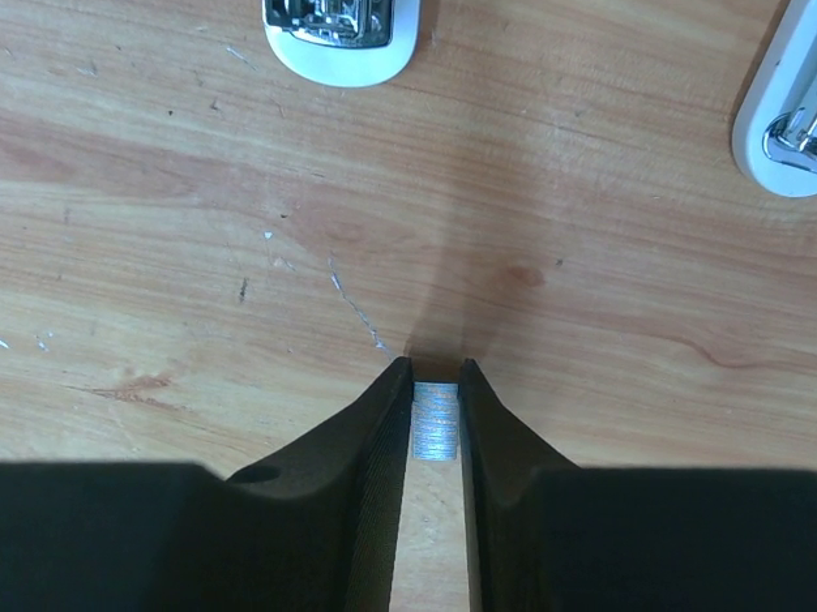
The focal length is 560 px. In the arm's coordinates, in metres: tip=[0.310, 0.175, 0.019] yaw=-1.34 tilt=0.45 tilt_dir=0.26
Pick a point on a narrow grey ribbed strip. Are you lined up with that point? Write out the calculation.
Narrow grey ribbed strip: pixel (436, 396)
Where the gripper would land: (434, 368)
Offset right in the picture ≈ 0.001 m
Offset up in the picture ≈ -0.004 m
Picture right, in the arm's axes = (cos(yaw), sin(yaw)) = (cos(-1.34), sin(-1.34)) = (0.229, -0.973)
Picture up, in the arm's axes = (-sin(yaw), cos(yaw)) = (0.973, 0.229)
Move = offset right * picture right + offset up * picture up = 0.001 * (0.229, -0.973) + (-0.004) * (0.973, 0.229) = (-0.004, -0.002) m
New position = tip + move = (0.310, 0.175) + (-0.004, -0.002) = (0.306, 0.173) m
Length of the move = sqrt((-0.004)^2 + (-0.002)^2) = 0.004 m
Lined up (within 0.02 m)? 0.004 < 0.02, so yes
